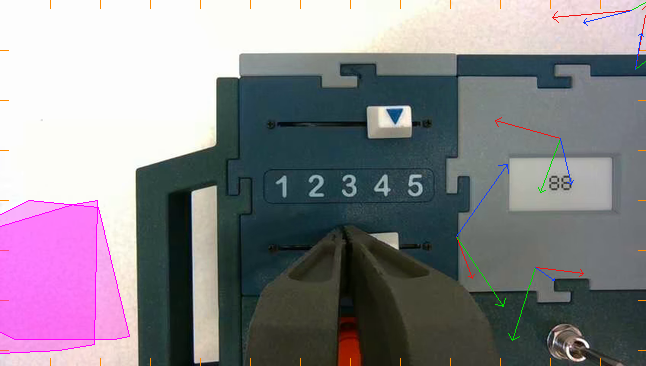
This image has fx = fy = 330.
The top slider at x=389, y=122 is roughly 0.018 m across.
